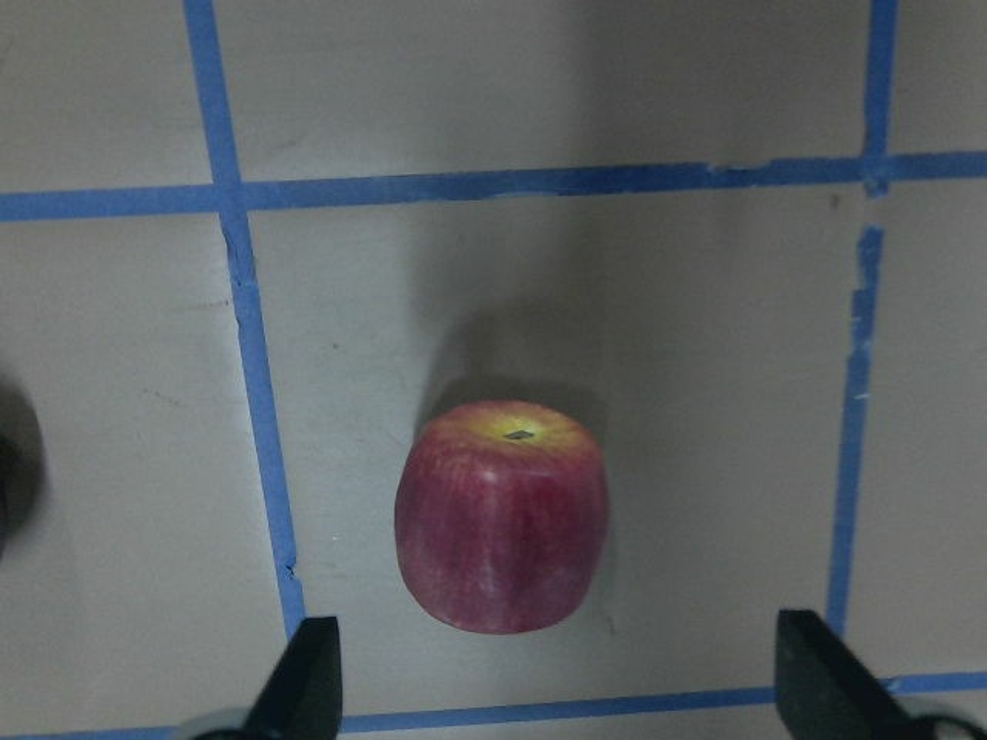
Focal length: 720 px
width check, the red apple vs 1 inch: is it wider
yes
